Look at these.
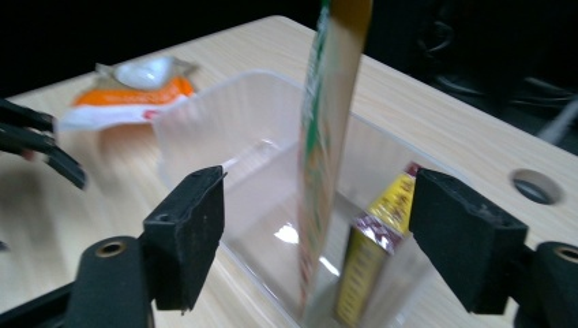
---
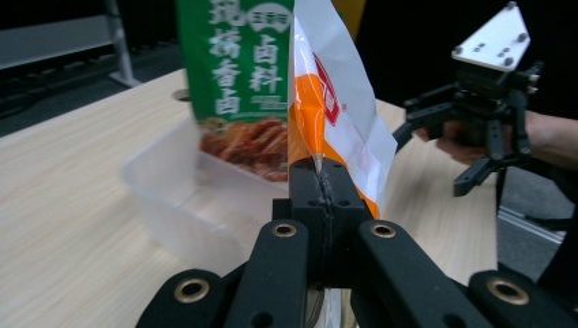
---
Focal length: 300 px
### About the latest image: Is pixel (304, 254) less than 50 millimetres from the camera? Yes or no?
no

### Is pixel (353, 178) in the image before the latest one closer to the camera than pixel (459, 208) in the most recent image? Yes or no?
yes

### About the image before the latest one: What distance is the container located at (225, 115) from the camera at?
~304 millimetres

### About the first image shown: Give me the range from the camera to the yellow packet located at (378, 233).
~138 millimetres

